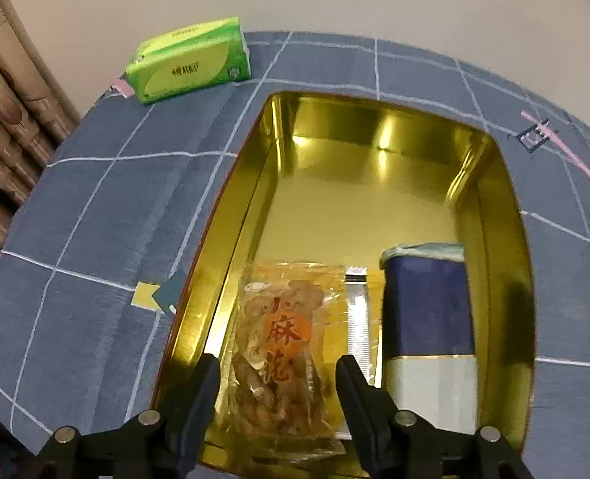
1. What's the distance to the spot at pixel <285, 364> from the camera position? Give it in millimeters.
113
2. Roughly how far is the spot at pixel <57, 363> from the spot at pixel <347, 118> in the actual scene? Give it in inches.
11.3
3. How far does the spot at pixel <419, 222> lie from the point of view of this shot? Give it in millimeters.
197
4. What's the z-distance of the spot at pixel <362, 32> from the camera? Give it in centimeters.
36.4
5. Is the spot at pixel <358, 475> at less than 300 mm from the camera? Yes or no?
Yes.
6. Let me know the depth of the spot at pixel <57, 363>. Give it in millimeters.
152
